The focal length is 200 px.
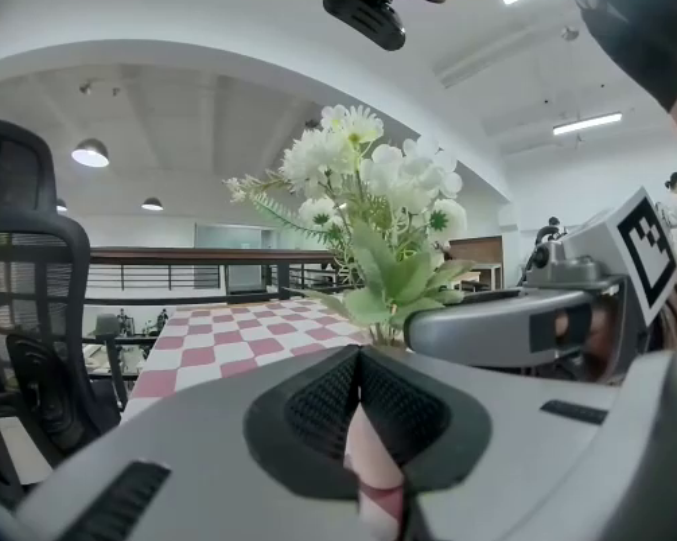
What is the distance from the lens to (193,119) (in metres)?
2.728

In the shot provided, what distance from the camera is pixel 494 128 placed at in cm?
289.2

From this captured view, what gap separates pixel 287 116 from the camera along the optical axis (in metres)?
2.992

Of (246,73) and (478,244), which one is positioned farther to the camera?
(478,244)

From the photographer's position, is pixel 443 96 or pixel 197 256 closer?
pixel 197 256

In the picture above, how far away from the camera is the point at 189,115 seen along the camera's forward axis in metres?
2.594

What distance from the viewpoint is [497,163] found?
3.257 meters

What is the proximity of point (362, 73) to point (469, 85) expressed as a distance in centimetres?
222.1

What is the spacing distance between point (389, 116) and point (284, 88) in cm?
98.8

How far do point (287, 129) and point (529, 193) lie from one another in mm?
5456

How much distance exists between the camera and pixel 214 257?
3.125 ft

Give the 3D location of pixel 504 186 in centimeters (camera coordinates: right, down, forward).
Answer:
(364.7, -179.0, 342.1)

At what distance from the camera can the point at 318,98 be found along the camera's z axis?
53.34 inches

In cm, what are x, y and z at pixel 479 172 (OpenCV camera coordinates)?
(235.1, -159.0, 268.6)

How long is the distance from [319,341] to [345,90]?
1837mm

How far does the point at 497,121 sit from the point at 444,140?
2210mm

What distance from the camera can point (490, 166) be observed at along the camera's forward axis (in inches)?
118.40

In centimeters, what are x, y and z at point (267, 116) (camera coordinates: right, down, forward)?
(-133.1, -274.1, 295.6)

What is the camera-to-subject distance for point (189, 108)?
7.990ft

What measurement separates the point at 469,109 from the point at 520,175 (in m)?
2.107

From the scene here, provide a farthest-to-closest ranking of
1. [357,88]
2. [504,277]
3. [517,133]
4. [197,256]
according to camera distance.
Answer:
[504,277] > [517,133] > [357,88] > [197,256]

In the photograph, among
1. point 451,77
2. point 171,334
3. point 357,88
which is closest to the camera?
point 171,334

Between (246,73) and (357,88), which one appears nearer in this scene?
(246,73)
